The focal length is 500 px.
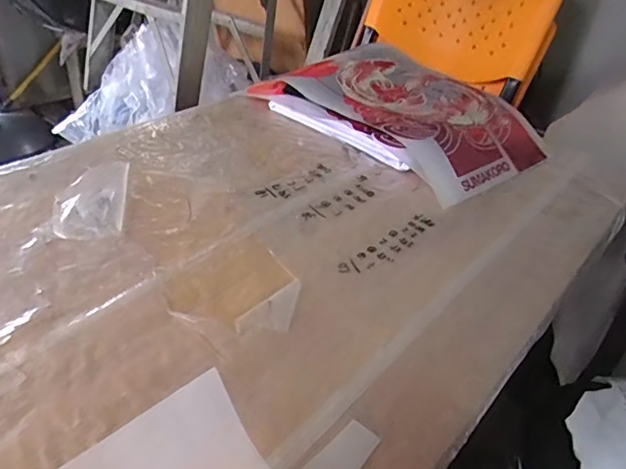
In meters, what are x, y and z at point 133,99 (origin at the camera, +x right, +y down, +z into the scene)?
(-0.505, -0.379, 1.410)

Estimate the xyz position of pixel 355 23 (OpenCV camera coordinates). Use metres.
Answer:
(0.126, -0.623, 1.486)

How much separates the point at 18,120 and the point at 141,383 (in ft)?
6.80

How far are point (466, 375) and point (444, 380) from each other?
0.86 inches

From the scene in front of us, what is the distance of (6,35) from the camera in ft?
6.68

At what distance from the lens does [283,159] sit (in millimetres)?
661

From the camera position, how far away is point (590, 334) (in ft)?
2.83

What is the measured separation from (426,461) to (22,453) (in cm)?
27.3

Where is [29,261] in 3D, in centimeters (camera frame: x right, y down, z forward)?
(-26.3, 2.6, 46.7)

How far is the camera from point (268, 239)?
1.720 ft

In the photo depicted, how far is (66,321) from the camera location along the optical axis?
415 mm

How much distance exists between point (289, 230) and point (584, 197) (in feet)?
1.33

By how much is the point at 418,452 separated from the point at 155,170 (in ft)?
1.40

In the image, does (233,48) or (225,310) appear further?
(233,48)

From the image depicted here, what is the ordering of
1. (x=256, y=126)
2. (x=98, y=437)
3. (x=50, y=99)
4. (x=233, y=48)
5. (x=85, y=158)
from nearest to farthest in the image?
(x=98, y=437), (x=85, y=158), (x=256, y=126), (x=233, y=48), (x=50, y=99)

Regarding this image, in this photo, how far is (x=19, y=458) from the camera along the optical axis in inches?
12.98

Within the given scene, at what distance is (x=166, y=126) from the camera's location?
69.4cm

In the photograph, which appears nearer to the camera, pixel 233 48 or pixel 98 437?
pixel 98 437

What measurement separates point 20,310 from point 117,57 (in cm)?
124.3

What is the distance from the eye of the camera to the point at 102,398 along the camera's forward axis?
36.8 centimetres

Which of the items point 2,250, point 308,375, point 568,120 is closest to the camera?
point 308,375

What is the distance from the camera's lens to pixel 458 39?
51.85 inches

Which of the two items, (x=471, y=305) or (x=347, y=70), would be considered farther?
(x=347, y=70)
